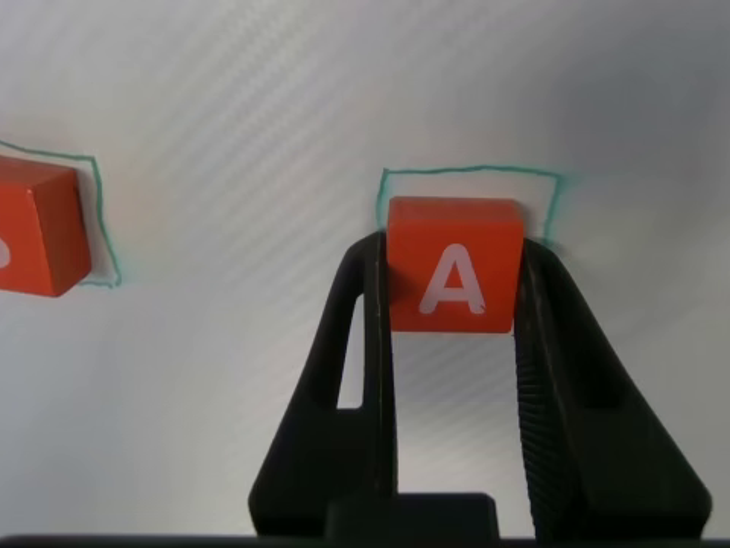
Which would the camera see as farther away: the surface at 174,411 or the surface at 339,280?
surface at 174,411
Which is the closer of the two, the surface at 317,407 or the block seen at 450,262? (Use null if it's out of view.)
surface at 317,407
